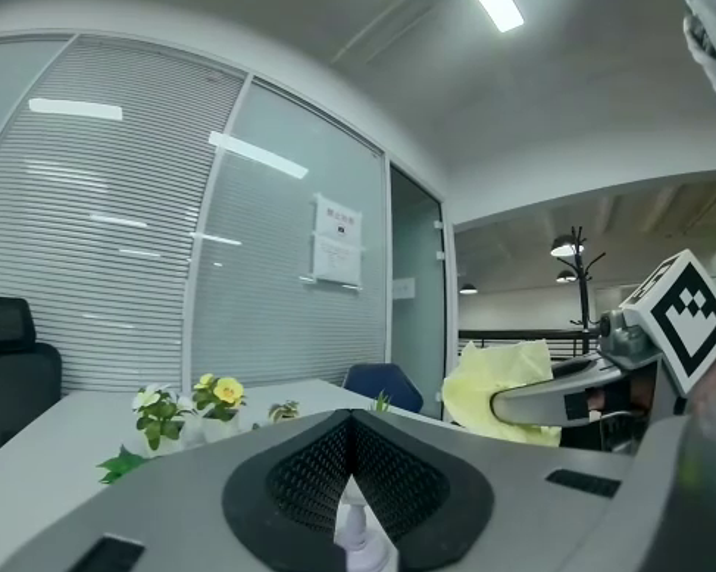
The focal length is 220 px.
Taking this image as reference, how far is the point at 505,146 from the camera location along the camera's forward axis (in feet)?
6.70

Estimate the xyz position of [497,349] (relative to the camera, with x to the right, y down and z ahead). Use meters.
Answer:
(0.130, 0.057, 0.182)

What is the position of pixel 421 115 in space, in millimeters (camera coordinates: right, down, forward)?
(704, -1888, 2082)

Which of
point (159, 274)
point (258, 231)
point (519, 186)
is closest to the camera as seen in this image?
point (159, 274)

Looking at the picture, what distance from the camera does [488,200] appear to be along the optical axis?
212.6 cm

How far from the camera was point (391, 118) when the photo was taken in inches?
74.59

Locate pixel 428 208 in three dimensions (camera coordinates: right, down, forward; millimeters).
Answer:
(802, -891, 2404)

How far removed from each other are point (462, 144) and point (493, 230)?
1166mm

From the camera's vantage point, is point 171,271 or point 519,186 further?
point 519,186

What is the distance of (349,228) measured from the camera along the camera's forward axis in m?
1.32

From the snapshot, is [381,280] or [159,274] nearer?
[159,274]

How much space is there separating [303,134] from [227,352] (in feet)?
4.19

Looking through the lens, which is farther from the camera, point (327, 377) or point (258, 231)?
point (327, 377)

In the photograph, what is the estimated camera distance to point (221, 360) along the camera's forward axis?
77.2 cm

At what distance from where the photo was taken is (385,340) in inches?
56.58

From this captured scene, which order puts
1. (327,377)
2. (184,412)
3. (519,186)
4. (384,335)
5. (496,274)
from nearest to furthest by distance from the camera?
(184,412) → (327,377) → (384,335) → (519,186) → (496,274)

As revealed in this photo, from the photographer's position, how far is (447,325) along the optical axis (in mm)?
2104

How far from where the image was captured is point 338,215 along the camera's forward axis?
1.28 metres

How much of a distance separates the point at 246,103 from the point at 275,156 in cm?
37.9

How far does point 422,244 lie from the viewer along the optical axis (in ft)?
7.81

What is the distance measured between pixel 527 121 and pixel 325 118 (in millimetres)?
2321

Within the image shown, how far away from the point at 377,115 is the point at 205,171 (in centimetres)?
163.0

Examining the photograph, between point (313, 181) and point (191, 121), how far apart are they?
70.9 centimetres
